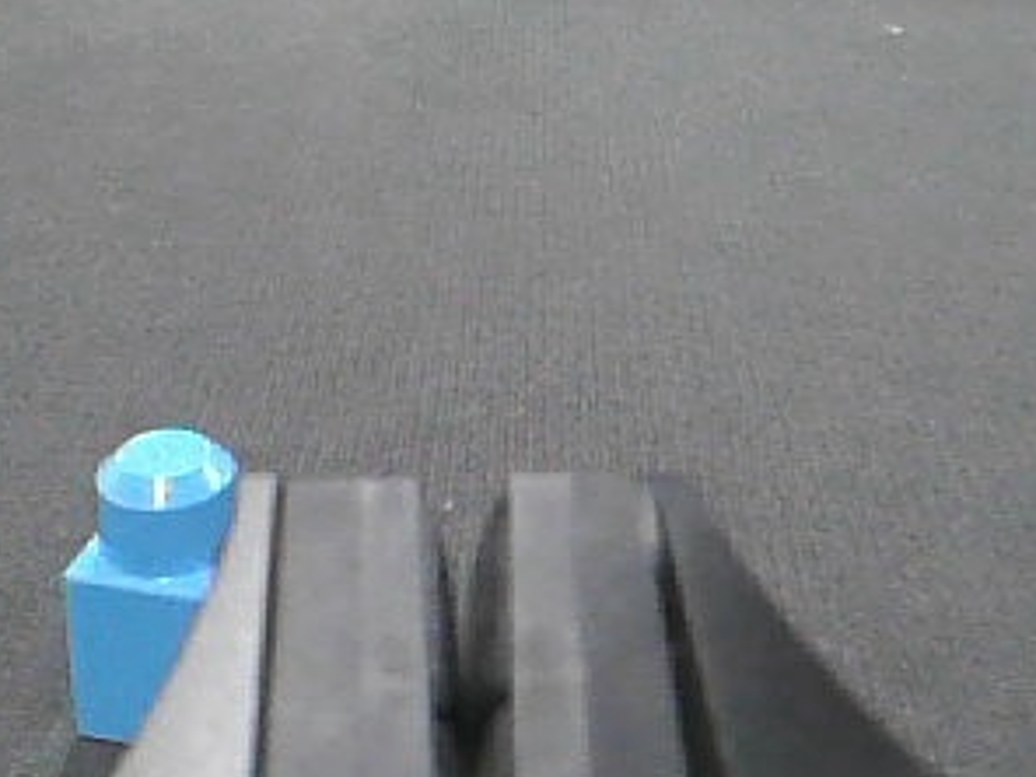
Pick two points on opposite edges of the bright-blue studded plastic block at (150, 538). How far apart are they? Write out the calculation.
True size ≈ 6.2 cm
Opposite edges: (85, 736), (187, 431)
Apparent size = sqrt((187 - 85)^2 + (736 - 431)^2) = 322 px
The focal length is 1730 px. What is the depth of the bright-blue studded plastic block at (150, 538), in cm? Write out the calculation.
Depth = focal length * true size / apparent size = 1730 * 6.2 / 322 = 33.3 cm
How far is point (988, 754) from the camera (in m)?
0.34
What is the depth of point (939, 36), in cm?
76.4
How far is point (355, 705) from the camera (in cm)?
8.8
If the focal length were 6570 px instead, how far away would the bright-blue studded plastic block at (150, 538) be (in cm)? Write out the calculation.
Depth = focal length * true size / apparent size = 6570 * 6.2 / 322 = 126.5 cm
